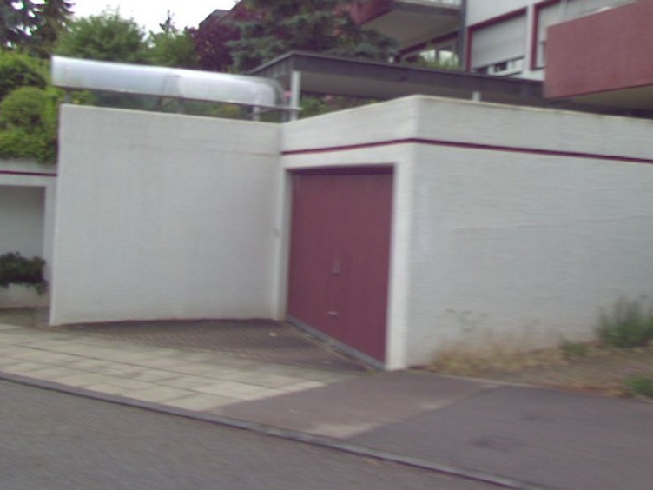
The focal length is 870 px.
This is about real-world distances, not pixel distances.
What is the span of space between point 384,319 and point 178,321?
3.56 meters

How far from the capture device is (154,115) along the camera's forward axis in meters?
11.7

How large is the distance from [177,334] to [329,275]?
1.97 meters

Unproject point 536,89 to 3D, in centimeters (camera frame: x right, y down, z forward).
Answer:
(341, -244, 1384)

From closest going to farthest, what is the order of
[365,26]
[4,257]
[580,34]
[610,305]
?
[610,305]
[580,34]
[4,257]
[365,26]

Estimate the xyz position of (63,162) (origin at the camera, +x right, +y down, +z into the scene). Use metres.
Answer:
(-3.42, -1.05, 11.41)

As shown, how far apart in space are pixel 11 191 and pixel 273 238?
15.4 feet

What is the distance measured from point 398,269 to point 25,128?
7.64 metres

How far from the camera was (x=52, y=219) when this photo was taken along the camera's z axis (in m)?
13.8

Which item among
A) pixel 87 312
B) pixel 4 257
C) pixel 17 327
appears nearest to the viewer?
pixel 17 327

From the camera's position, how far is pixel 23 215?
14.2 m

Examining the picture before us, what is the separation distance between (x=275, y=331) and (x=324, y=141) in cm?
241

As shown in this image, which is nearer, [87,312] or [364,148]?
[364,148]

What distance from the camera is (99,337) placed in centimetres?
1018

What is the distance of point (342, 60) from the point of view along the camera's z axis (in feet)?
41.6

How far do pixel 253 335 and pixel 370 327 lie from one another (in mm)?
1778

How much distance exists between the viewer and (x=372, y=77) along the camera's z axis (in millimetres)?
13366

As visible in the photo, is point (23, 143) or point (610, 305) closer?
point (610, 305)

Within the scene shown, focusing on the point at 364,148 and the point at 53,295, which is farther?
the point at 53,295

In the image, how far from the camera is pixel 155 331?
10960 mm

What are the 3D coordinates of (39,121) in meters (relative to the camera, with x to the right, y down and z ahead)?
(-4.64, -1.96, 14.14)

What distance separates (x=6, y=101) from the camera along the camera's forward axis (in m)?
14.2

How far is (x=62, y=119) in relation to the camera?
11.7m
